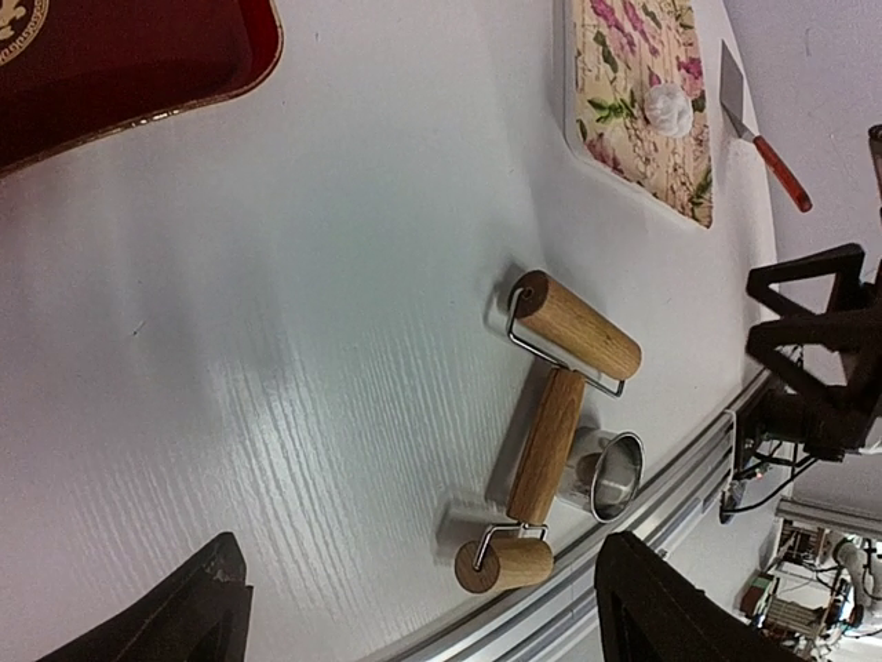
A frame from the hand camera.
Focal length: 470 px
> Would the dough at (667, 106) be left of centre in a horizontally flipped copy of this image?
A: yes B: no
A
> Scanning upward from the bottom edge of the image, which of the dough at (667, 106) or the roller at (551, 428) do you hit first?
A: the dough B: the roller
B
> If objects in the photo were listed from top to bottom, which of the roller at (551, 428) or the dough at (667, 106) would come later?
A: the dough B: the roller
B
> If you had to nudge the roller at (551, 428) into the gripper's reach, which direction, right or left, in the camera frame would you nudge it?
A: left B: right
A
